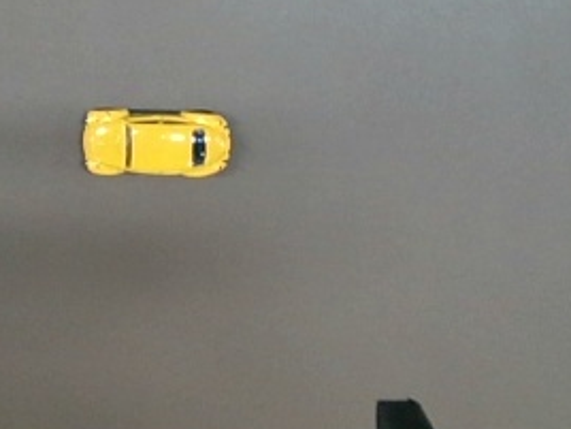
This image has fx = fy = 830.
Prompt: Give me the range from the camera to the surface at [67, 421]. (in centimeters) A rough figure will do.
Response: about 65 centimeters

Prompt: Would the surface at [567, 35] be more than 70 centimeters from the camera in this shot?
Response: nope

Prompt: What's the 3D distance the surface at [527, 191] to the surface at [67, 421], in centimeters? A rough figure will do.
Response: about 39 centimeters

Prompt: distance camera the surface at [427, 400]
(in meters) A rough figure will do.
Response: about 0.65 meters

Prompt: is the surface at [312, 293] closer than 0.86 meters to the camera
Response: yep

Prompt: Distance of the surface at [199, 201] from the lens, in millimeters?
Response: about 615 millimeters

